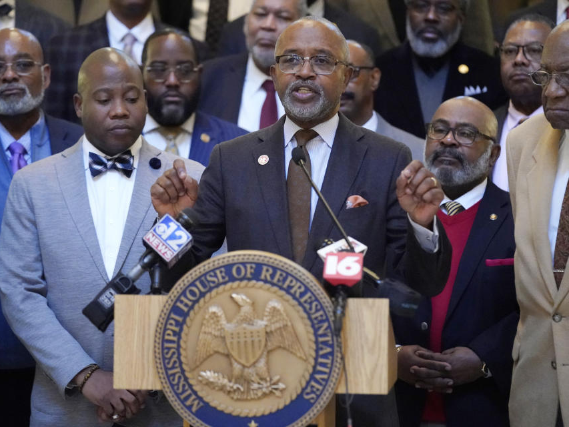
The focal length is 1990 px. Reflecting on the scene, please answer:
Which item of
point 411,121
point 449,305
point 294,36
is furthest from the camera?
point 411,121

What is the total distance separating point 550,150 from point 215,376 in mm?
2322

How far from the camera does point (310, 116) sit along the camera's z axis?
704 cm

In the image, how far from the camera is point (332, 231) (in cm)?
677

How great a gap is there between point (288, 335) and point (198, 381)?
32 cm

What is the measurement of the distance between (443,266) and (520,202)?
3.66 ft

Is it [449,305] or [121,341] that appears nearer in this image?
[121,341]

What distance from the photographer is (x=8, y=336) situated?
9065mm

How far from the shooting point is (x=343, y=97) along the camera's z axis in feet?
36.8

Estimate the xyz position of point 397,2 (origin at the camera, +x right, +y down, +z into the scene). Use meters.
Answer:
(0.78, -1.45, 13.65)

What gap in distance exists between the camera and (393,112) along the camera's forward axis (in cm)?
1193

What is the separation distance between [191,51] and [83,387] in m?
3.92

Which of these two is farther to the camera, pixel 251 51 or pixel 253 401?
pixel 251 51

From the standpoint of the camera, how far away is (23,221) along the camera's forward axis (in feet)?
26.7

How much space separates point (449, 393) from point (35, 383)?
1.76 meters

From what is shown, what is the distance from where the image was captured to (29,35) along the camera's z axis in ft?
34.4

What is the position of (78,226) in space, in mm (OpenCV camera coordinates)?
(-837, 53, 8059)

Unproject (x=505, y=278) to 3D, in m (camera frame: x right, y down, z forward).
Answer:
(0.94, 0.28, 8.47)

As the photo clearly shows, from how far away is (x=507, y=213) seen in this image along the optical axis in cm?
872

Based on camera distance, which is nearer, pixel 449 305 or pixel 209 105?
pixel 449 305

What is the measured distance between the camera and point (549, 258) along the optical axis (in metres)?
7.22

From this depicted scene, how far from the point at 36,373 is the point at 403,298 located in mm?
2706

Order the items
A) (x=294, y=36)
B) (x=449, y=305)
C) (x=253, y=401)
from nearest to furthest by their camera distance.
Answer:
(x=253, y=401), (x=294, y=36), (x=449, y=305)
